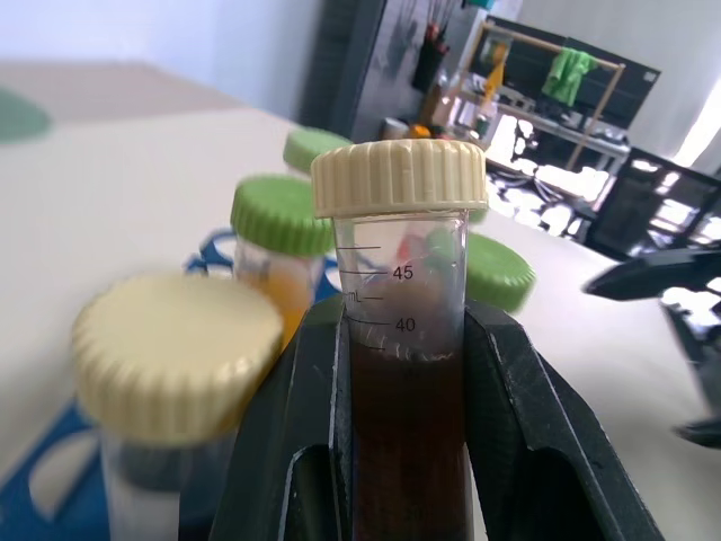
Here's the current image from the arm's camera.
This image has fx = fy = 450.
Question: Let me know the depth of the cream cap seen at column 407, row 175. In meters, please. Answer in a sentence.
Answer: In camera coordinates, the cream cap seen at column 407, row 175 has a depth of 0.071 m.

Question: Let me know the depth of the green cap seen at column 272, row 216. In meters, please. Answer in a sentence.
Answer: In camera coordinates, the green cap seen at column 272, row 216 has a depth of 0.124 m.

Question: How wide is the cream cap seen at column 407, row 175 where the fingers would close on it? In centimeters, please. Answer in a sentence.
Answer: The width across the cream cap seen at column 407, row 175 works out to 1.2 cm.

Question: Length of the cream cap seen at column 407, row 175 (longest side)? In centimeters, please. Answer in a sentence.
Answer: Based on the photo, the length of the cream cap seen at column 407, row 175 is estimated at 3.1 cm.

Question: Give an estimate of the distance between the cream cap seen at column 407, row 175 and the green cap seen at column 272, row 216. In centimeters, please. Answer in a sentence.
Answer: The real-world distance between the cream cap seen at column 407, row 175 and the green cap seen at column 272, row 216 is approximately 6.2 cm.

